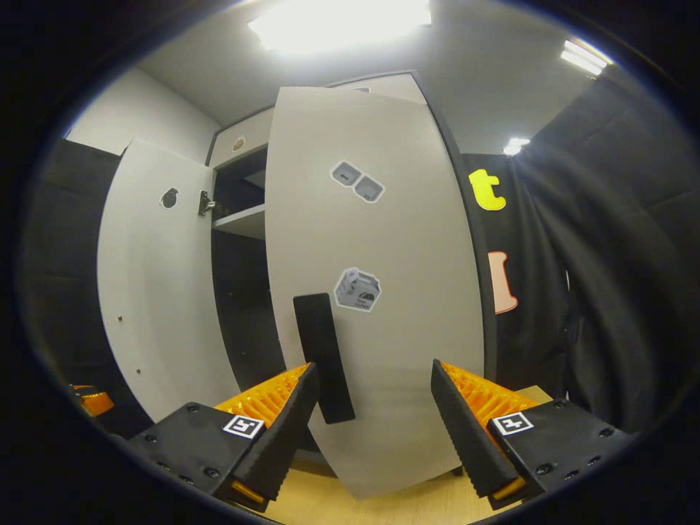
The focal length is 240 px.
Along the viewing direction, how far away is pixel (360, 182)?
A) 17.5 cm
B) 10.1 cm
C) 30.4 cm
C

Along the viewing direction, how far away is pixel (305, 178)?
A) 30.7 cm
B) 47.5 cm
A

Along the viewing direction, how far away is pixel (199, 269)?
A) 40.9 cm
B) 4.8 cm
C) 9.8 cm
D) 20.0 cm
A

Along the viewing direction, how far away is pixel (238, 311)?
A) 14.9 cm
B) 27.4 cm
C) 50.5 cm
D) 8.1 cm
C

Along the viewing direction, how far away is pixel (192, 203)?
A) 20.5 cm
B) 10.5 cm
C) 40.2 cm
C

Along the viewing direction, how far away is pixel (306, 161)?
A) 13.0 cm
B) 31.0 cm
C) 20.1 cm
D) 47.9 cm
B

